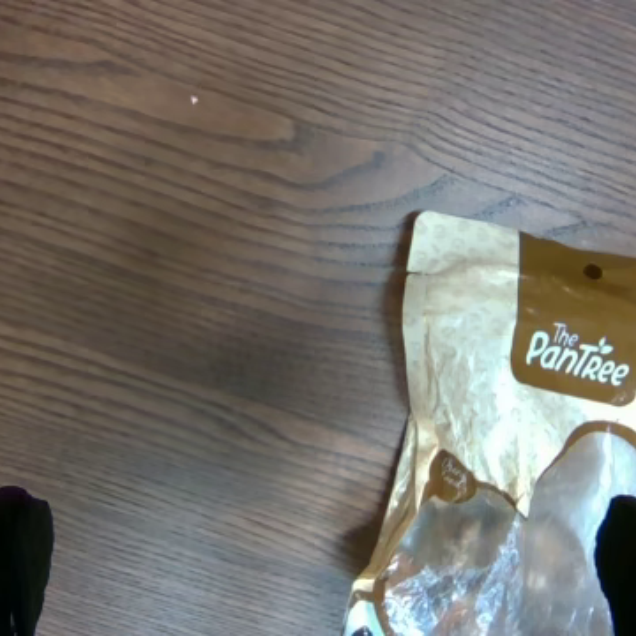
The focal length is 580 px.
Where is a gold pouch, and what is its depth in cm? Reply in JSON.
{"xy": [571, 343], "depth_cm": 22.7}
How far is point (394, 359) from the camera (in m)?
0.259
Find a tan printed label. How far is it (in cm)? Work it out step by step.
Location: (594, 308)
Edges: (569, 395), (601, 255)
Apparent size = √((601 − 569)² + (395 − 255)²) = 144 px
True size ≈ 6.1 cm
Depth = focal length × true size / apparent size = 580 × 6.1 / 144 = 24.6 cm
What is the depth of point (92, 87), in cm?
24.1
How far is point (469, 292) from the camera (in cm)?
22.5
